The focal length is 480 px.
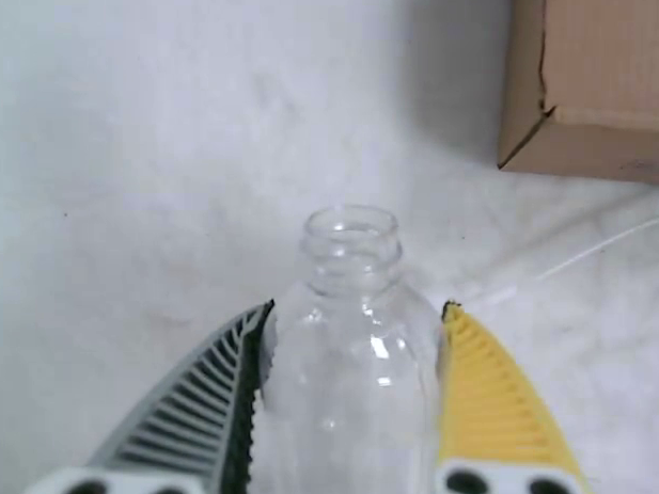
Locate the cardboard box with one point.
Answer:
(595, 84)

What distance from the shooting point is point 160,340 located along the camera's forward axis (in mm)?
180

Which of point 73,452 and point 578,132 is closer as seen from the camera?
point 578,132

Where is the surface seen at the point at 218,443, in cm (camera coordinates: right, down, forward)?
(-2.0, 3.5, 8.7)

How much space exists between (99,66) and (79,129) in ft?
0.088

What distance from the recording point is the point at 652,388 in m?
0.153

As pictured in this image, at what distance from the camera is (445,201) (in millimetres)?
169

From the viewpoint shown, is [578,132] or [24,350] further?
[24,350]

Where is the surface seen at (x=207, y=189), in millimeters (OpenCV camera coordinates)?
(-46, -22, 182)

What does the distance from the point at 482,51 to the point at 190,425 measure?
154 millimetres

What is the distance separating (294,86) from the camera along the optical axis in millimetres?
181

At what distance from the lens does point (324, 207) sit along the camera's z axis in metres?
0.175

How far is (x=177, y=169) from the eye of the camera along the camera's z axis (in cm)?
18.5

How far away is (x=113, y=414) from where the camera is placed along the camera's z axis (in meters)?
0.180

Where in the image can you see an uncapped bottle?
[348, 395]

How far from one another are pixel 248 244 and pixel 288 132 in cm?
4.4

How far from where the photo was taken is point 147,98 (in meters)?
0.190

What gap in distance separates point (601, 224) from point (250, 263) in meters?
0.121
